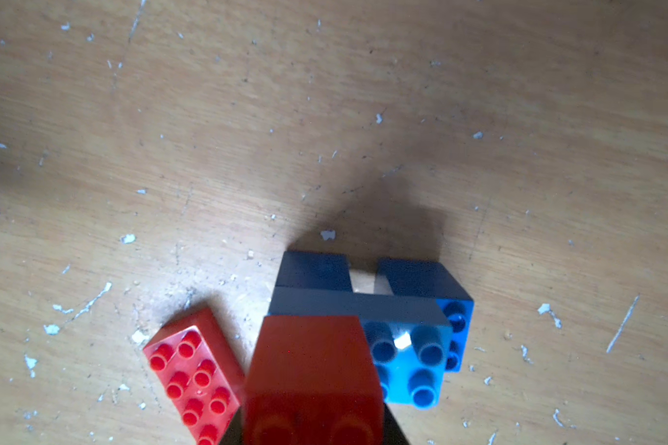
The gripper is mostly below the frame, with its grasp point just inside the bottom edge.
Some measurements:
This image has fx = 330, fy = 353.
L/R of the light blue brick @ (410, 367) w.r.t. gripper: right
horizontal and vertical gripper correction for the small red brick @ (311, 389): right: 0cm and up: 3cm
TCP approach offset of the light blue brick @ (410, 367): 2cm
